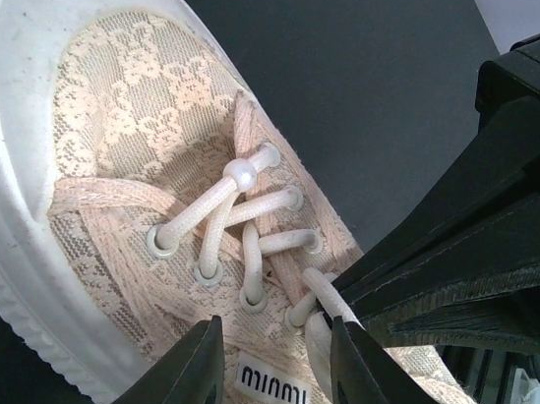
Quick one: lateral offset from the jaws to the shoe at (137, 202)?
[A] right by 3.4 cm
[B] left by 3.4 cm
[B]
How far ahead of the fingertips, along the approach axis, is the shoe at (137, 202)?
1.4 cm
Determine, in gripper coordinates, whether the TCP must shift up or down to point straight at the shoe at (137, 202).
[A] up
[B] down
[A]
